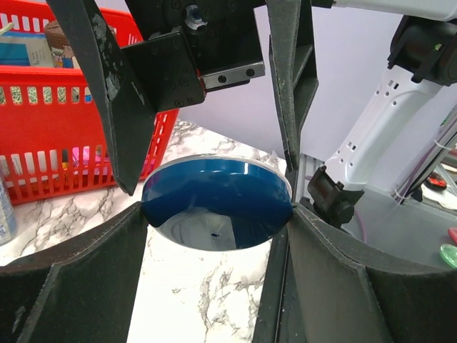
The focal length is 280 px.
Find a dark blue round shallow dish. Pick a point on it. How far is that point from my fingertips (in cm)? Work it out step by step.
Where the fingertips would meet: at (218, 210), depth: about 14.9 cm
Dark blue round shallow dish: at (211, 203), depth: about 11.3 cm
Ahead = object depth - fingertip depth = 11.3 - 14.9 = -3.6 cm
Right of the fingertips: about -0.1 cm
Down from the fingertips: about -0.7 cm
Distance = sqrt(ahead^2 + right^2 + down^2) = sqrt((-3.6)^2 + (-0.1)^2 + (-0.7)^2) = 3.7 cm
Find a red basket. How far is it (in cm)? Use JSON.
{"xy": [53, 146], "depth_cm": 39.3}
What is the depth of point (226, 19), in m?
0.170
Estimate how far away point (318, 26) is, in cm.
63.7
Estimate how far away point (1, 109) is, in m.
0.324
